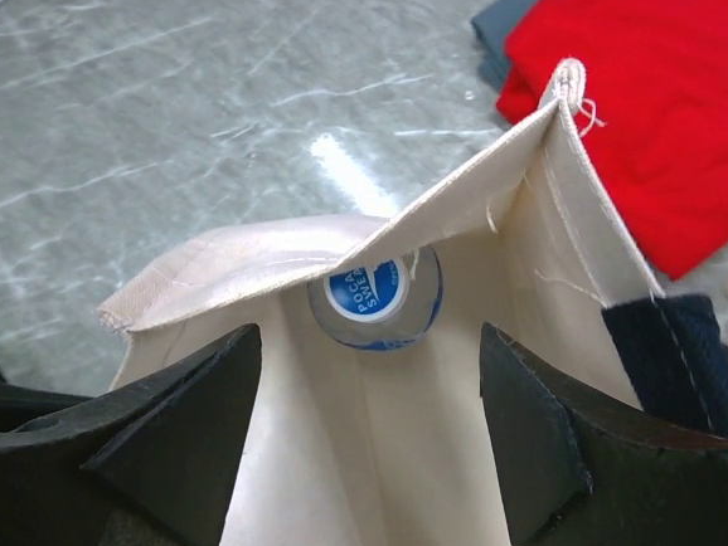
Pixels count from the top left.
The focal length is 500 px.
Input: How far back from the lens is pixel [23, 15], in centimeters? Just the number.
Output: 43.4
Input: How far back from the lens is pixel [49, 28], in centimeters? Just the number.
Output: 43.1
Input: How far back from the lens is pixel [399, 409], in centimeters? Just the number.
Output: 37.1
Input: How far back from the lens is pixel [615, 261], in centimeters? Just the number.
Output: 11.9
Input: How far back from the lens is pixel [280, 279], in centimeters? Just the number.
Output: 14.4
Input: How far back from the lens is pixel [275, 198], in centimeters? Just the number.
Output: 39.8
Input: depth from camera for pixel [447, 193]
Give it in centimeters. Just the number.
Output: 13.4
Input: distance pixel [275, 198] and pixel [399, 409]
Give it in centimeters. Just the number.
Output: 19.1
